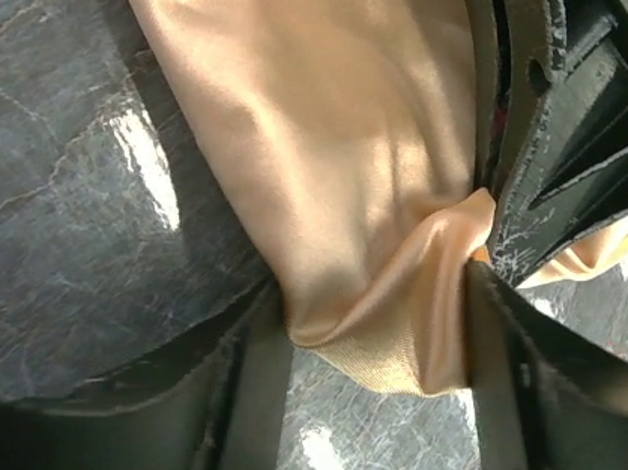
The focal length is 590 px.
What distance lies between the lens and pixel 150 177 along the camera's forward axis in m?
0.136

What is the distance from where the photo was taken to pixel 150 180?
0.136 meters

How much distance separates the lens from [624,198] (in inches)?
6.49

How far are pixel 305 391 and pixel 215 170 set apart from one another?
66 mm

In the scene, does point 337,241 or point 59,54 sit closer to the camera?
point 59,54

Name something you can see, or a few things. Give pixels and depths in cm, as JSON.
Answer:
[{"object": "napkin", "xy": [301, 66], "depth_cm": 14.3}]

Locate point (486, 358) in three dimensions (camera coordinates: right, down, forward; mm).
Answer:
(33, 24, 110)

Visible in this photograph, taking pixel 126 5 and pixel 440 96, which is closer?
pixel 126 5

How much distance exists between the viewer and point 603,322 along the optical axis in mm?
248

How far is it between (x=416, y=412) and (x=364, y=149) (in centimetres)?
9.1

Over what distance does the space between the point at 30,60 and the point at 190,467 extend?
0.089 metres

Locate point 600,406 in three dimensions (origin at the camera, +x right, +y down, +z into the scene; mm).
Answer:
(29, 18, 58)

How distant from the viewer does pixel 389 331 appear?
0.142 m

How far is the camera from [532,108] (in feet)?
0.449

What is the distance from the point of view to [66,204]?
12.7cm

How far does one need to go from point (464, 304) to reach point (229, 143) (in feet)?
0.217

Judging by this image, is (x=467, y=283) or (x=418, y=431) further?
(x=418, y=431)

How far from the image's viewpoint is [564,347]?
8.7 cm
